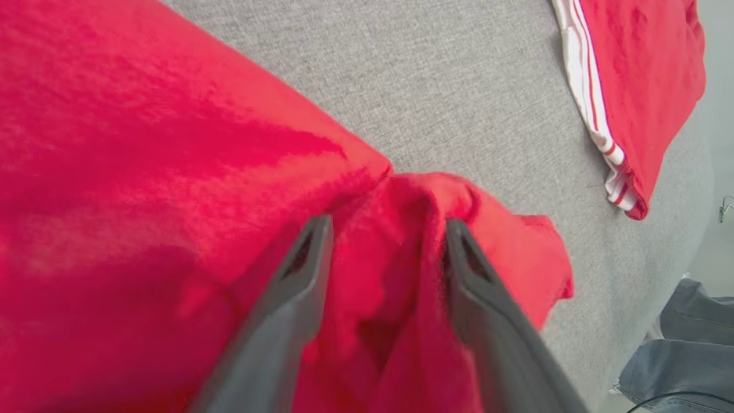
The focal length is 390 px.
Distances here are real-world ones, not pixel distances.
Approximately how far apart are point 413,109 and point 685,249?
1.096 feet

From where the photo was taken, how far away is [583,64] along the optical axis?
243 millimetres

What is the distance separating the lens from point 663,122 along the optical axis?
27.3 centimetres

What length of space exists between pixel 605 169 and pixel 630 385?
2.275 ft

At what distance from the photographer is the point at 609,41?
25.3cm

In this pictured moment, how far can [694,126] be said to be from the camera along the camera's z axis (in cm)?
36.9

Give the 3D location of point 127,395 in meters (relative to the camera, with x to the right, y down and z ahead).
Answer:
(-0.066, 0.052, 0.103)

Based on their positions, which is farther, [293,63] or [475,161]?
[475,161]

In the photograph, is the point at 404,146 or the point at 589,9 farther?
the point at 589,9

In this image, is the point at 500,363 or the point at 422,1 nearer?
the point at 500,363

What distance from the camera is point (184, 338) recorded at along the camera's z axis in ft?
0.35

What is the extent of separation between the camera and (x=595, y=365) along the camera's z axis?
26.1 cm

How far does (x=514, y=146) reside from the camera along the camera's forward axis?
209 mm

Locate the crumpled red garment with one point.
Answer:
[65,214]

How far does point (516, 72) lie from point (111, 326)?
22.2 cm

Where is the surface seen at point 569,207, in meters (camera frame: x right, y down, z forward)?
(0.127, 0.000, 0.239)

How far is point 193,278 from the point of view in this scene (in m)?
0.11
